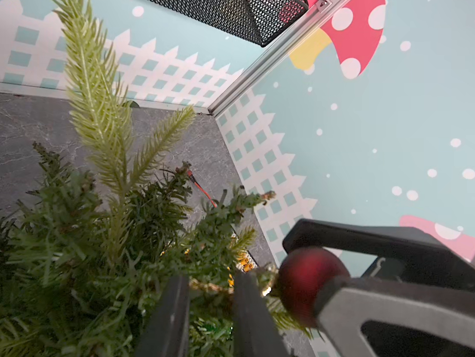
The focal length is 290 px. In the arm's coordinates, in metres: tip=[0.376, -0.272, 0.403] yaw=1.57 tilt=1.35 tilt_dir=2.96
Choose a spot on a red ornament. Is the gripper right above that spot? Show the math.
Red ornament: at (305, 284)
Going straight down, the gripper lands at: (206, 318)
Gap right in the picture: about 0.026 m
Gap up in the picture: about 0.010 m
Picture right, in the arm's axes = (cos(yaw), sin(yaw)) = (cos(1.57), sin(1.57)) = (0.001, 1.000)
Picture up, in the arm's axes = (-sin(yaw), cos(yaw)) = (-1.000, 0.001)
Move = gap right * picture right + gap up * picture up = 0.026 * (0.001, 1.000) + 0.010 * (-1.000, 0.001) = (-0.010, 0.026) m
New position = tip + move = (0.376, -0.272) + (-0.010, 0.026) = (0.366, -0.246) m
Length of the move = sqrt((-0.010)^2 + 0.026^2) = 0.028 m
Lined up (within 0.02 m)? 0.028 >= 0.02, so no
